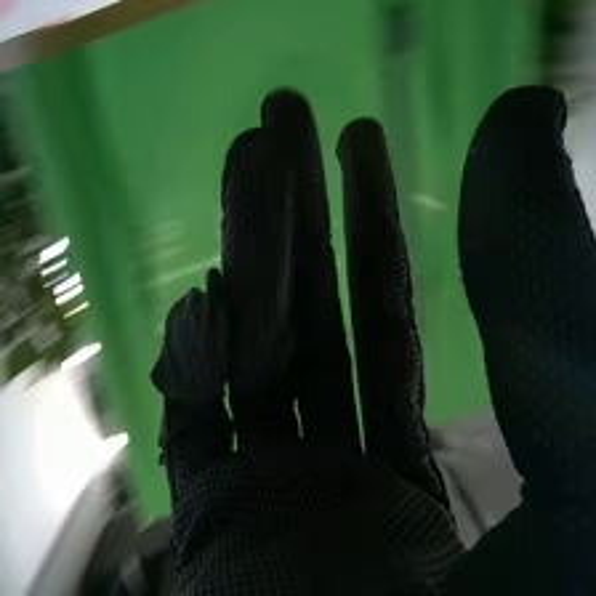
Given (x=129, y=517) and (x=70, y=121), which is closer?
(x=70, y=121)

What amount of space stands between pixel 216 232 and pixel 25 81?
26.57 inches

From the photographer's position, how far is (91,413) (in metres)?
2.836

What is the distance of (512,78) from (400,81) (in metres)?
0.455

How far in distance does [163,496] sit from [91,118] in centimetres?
93.4

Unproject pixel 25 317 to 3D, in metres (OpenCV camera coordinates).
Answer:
(-1.939, 0.088, 2.095)

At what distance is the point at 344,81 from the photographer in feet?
3.630

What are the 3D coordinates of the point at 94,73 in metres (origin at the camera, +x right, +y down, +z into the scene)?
(-0.732, -0.444, 1.054)

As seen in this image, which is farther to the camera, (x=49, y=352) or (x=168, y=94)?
(x=49, y=352)

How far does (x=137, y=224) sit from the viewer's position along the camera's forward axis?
1151mm

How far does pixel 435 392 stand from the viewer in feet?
4.581

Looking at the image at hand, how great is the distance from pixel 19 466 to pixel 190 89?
89.11 inches

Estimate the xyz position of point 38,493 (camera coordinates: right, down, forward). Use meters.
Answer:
(-2.030, 0.861, 2.306)

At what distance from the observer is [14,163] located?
196.8 cm

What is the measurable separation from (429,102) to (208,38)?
838mm

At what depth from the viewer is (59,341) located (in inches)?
86.26

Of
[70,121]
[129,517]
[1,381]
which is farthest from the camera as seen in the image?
[129,517]

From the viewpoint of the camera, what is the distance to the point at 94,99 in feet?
3.495

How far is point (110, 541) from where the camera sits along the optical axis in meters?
2.787

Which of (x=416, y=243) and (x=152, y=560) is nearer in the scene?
(x=416, y=243)

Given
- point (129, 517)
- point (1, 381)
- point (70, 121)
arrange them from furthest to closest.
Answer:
point (129, 517), point (1, 381), point (70, 121)

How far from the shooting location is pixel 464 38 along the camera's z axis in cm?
111.8

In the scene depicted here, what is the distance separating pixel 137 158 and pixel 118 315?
359 mm
